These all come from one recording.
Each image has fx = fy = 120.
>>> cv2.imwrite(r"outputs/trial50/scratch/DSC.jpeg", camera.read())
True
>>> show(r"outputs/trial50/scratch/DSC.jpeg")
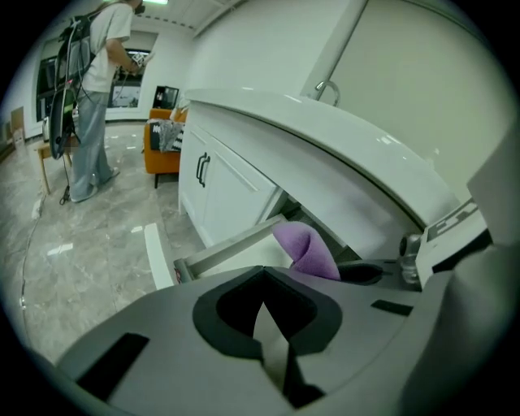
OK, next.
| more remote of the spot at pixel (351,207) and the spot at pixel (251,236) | spot at pixel (251,236) |
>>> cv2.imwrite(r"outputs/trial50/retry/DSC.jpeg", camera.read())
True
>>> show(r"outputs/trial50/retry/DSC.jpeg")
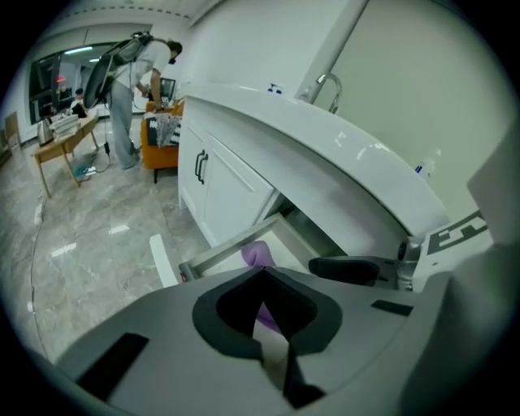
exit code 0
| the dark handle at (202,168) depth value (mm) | 413 |
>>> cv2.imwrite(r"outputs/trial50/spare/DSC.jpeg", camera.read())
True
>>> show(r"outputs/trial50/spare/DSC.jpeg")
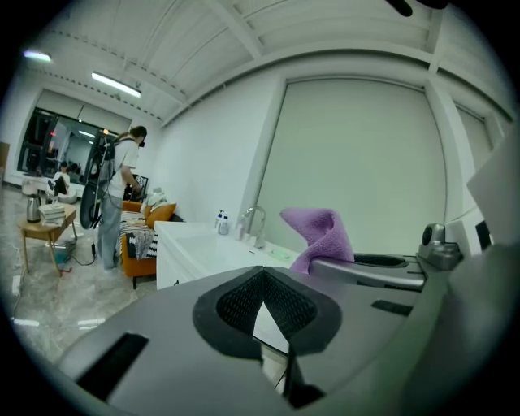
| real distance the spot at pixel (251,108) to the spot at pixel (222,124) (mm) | 412 |
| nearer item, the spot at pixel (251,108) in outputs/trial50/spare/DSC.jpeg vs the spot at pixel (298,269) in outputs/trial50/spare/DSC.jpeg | spot at pixel (298,269) in outputs/trial50/spare/DSC.jpeg |
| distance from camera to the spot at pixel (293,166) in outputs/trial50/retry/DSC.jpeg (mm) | 191 |
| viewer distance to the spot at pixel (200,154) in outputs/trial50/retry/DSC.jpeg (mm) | 378 |
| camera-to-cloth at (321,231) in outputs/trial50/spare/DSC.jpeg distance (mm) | 121 |
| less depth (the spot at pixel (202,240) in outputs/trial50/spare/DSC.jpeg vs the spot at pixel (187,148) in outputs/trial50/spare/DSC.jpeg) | spot at pixel (202,240) in outputs/trial50/spare/DSC.jpeg |
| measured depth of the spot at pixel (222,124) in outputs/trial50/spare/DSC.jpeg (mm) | 1231 |
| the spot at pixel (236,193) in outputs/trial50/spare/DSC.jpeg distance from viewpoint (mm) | 961 |
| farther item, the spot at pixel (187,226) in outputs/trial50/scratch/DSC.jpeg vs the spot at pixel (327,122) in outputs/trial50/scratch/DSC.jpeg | spot at pixel (187,226) in outputs/trial50/scratch/DSC.jpeg |
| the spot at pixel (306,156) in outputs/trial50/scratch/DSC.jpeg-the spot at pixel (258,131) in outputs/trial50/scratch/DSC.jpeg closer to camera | spot at pixel (306,156) in outputs/trial50/scratch/DSC.jpeg |
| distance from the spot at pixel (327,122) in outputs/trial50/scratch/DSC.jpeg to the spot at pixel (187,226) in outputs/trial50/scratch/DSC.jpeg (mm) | 909 |
